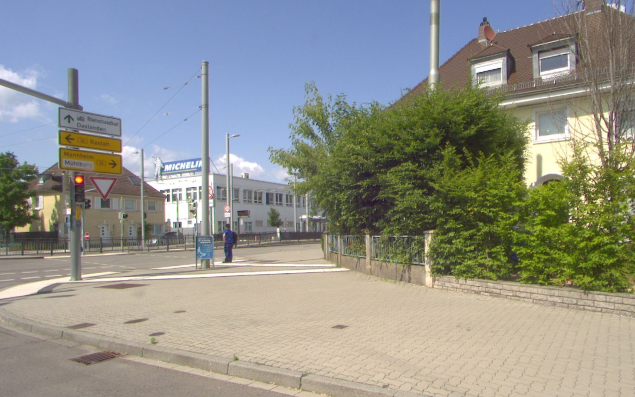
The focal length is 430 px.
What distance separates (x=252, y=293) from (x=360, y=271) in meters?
4.58

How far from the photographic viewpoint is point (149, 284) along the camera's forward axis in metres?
11.9

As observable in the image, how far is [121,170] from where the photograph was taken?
14.7 metres

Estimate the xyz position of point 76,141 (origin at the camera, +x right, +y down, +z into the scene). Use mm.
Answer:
(-7321, -1652, 13868)

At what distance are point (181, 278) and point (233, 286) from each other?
10.2 feet

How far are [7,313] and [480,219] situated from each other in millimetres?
9253

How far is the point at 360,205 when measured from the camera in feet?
41.7

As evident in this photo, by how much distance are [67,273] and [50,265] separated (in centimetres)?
352

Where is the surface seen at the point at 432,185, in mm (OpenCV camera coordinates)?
(2544, -273, 9193)

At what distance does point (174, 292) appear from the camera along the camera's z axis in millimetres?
10315

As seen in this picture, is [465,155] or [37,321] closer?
[37,321]

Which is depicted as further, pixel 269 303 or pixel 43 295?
pixel 43 295

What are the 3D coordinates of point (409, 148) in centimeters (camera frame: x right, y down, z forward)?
(216, -112, 986)

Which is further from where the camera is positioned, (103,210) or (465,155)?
(103,210)

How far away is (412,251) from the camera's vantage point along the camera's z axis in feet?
33.7

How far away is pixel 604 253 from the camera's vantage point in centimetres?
613

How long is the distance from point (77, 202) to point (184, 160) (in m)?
22.7

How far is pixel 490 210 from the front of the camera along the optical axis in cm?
795

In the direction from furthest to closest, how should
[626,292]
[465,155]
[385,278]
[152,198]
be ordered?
[152,198] > [385,278] > [465,155] > [626,292]

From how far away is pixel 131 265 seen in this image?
1948cm

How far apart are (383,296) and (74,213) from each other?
48475mm

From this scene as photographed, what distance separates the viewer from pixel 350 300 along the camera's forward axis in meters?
8.12

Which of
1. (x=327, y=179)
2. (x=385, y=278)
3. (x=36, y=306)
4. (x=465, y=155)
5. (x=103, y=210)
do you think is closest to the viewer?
(x=36, y=306)
